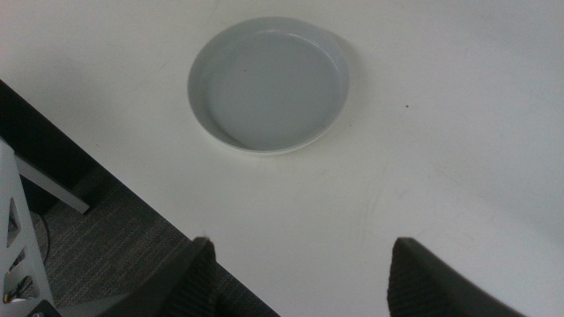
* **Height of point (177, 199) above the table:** 0.000 metres.
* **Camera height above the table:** 0.379 metres.
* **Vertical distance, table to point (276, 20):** 0.021 metres.
